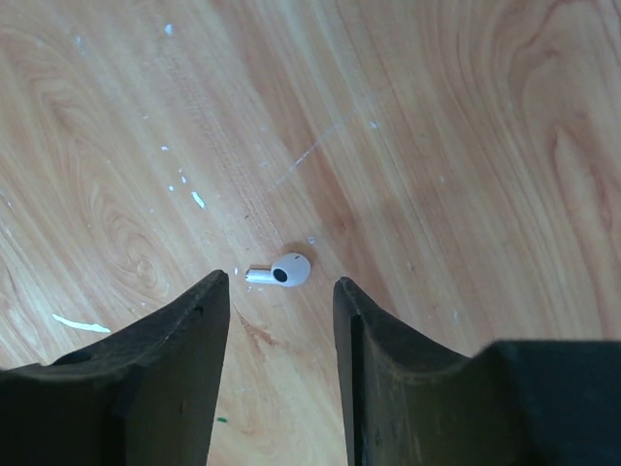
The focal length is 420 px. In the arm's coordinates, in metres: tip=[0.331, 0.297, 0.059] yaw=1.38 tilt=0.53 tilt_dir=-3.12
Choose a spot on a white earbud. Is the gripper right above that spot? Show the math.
White earbud: pixel (287, 274)
Where the gripper would land: (295, 237)
Gap right in the picture: about -0.004 m
Gap up in the picture: about -0.017 m
Picture right, in the arm's axes = (cos(yaw), sin(yaw)) = (cos(1.38), sin(1.38)) = (0.190, 0.982)
Picture up, in the arm's axes = (-sin(yaw), cos(yaw)) = (-0.982, 0.190)
Move = gap right * picture right + gap up * picture up = -0.004 * (0.190, 0.982) + (-0.017) * (-0.982, 0.190) = (0.016, -0.007) m
Target = tip + move = (0.331, 0.297) + (0.016, -0.007) = (0.347, 0.290) m
Length of the move = sqrt(0.016^2 + (-0.007)^2) = 0.017 m
Lined up (within 0.02 m)? 0.017 < 0.02, so yes
